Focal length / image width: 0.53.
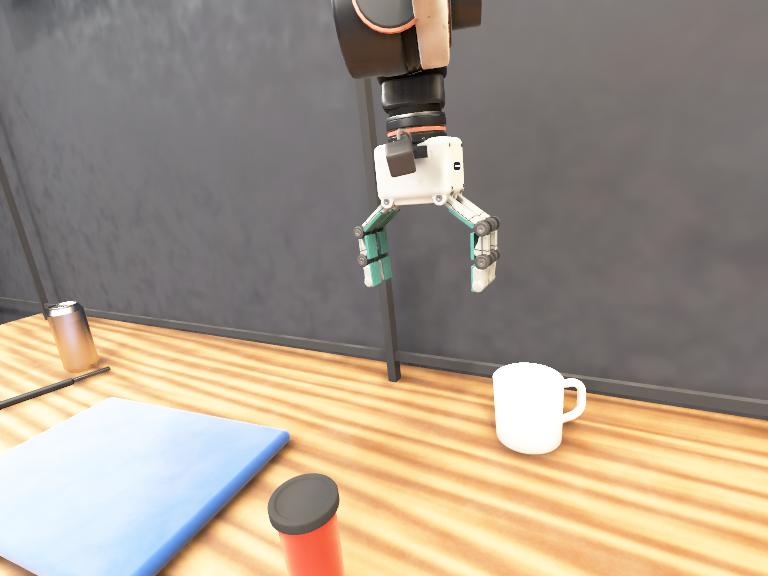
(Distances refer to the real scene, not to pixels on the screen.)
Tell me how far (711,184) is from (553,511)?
440mm

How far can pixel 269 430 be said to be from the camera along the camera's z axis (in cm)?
62.3

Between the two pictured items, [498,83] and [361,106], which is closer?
[498,83]

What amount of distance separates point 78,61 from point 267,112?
0.661m

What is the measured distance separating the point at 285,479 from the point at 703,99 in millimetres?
704

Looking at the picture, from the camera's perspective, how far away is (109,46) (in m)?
1.008

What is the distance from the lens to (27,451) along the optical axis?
0.636 metres

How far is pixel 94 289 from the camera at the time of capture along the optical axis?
1.383 m

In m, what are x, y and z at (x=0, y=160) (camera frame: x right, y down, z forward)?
(-1.235, -0.410, 1.344)

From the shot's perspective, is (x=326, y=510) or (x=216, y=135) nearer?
(x=326, y=510)

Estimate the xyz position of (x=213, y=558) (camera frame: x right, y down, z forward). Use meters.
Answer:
(-0.180, 0.286, 0.442)

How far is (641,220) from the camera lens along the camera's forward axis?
569mm

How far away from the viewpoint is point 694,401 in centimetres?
54.0

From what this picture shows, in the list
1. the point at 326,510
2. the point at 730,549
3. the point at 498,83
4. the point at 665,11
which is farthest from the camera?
the point at 498,83

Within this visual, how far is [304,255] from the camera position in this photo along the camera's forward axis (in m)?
0.887

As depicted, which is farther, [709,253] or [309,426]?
[309,426]

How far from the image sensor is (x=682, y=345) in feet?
1.924

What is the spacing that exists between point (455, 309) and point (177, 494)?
496mm

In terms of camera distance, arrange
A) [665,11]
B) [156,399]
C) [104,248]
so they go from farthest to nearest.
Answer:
[104,248]
[156,399]
[665,11]

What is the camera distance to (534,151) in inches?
24.04

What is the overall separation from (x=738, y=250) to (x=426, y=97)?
0.444 m

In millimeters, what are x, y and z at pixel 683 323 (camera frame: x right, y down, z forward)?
(415, 49, 578)

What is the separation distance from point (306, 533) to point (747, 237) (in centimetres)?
60.3
